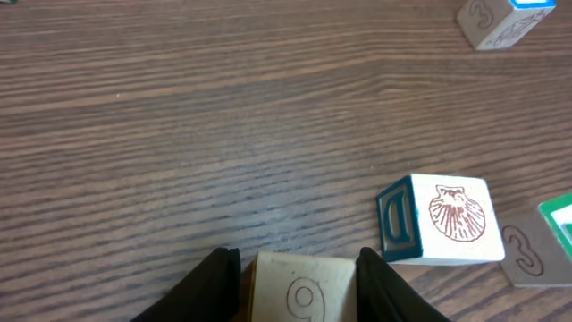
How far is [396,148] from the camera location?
0.143 meters

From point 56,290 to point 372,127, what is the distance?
14.5 cm

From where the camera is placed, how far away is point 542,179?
147 mm

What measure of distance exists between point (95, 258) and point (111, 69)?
88 millimetres

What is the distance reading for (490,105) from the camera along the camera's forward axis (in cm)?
16.3

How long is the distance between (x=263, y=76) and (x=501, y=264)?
139mm

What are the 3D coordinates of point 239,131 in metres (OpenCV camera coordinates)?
(-0.022, -0.014, 0.135)

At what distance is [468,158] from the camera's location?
146 millimetres

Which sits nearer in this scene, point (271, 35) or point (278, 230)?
point (278, 230)

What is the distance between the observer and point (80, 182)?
0.115 meters

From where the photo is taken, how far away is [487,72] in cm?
17.3

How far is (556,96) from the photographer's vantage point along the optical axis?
17.4 cm

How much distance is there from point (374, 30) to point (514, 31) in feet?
0.269

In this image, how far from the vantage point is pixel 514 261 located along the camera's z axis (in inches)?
4.64

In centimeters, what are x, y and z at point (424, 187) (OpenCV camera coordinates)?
(4.9, 0.9, 10.2)

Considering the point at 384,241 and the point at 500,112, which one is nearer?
the point at 384,241

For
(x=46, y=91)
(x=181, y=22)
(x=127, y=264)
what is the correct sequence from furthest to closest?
1. (x=181, y=22)
2. (x=46, y=91)
3. (x=127, y=264)

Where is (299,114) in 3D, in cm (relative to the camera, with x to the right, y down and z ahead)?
(0.6, -2.3, 14.3)

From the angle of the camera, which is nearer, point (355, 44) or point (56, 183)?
point (56, 183)

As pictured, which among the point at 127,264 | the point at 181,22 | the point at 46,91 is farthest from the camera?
the point at 181,22

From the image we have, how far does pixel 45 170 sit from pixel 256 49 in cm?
11.1

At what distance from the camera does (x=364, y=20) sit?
0.177 metres

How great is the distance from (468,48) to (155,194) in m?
0.197
